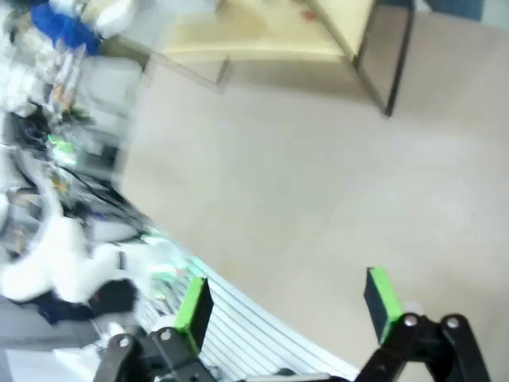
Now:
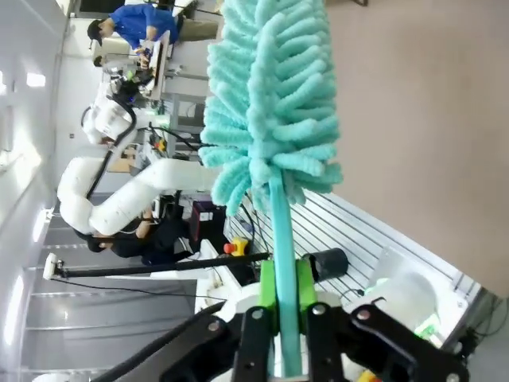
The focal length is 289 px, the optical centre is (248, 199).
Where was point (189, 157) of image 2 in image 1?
[91, 206]
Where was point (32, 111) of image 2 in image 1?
out of view
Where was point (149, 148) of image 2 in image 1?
[50, 187]
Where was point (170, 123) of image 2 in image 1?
[77, 164]
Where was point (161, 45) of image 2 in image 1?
[82, 73]
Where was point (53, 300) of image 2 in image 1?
out of view
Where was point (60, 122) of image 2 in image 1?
out of view
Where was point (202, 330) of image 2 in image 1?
on the gripper
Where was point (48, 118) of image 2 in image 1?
out of view
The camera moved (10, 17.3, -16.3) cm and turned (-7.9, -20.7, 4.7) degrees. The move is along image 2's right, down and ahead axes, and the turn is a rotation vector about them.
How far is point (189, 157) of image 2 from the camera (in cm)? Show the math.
Same point in image 1: (91, 206)
Lens distortion: too large to triangulate
Depth ≈ 247.9 cm
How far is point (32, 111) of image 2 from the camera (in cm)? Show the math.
Same point in image 1: out of view, so can't triangulate
Depth ≈ 362.7 cm
